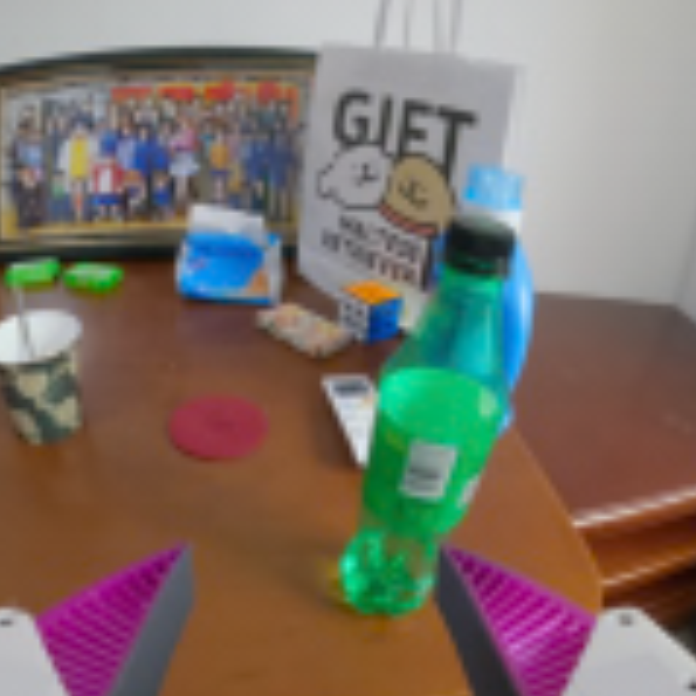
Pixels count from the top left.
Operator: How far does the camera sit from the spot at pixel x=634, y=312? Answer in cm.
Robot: approximately 106.5 cm
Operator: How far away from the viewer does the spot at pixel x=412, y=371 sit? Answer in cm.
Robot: approximately 22.6 cm
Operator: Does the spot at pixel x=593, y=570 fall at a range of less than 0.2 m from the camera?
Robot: nope
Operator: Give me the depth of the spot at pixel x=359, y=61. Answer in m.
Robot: approximately 0.587 m
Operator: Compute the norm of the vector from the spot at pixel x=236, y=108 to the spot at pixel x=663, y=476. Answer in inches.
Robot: approximately 32.9 in
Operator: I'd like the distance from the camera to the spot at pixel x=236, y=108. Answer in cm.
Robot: approximately 75.3 cm
